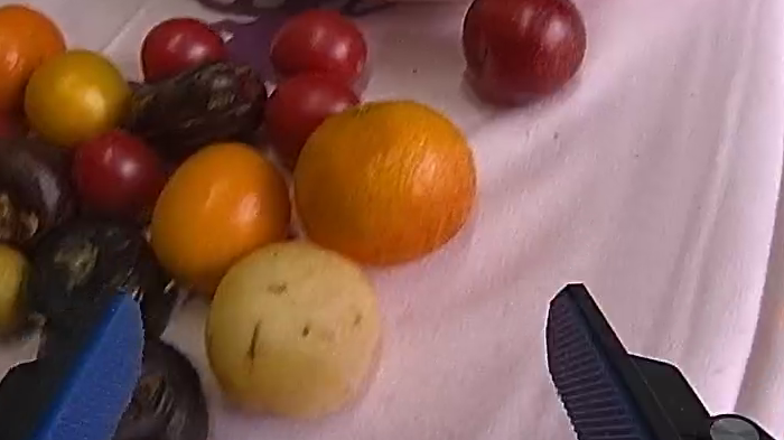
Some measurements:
If the image is rotated 180 degrees, which side of the red plum does the pale yellow fruit @ (294, 327) end up on: left or right? right
Is the red plum farther from the right or left edge of the photo? left
Suppose you tipped the photo onto its side so its top edge faced right. Which of the red plum or the pale yellow fruit @ (294, 327) would sit nearer the right edge? the red plum
